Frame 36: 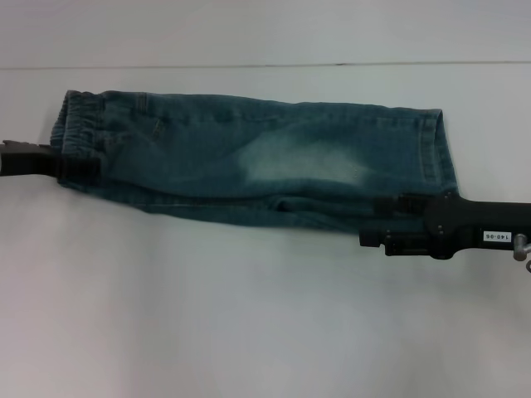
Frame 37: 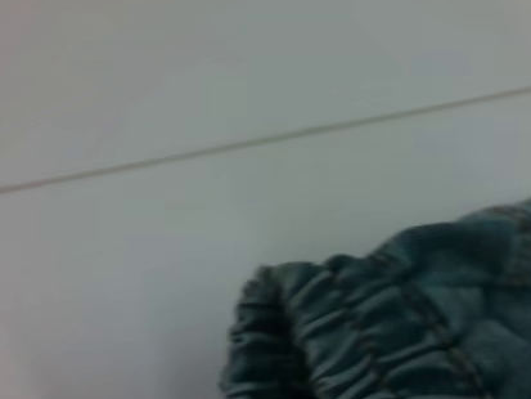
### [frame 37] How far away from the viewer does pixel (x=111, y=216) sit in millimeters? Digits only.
325

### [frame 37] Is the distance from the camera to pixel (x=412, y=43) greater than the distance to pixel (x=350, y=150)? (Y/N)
Y

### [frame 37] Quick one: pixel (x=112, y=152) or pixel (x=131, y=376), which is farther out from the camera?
pixel (x=112, y=152)

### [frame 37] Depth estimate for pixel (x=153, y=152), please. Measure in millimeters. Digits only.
357

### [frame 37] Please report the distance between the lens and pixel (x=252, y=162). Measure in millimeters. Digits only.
359

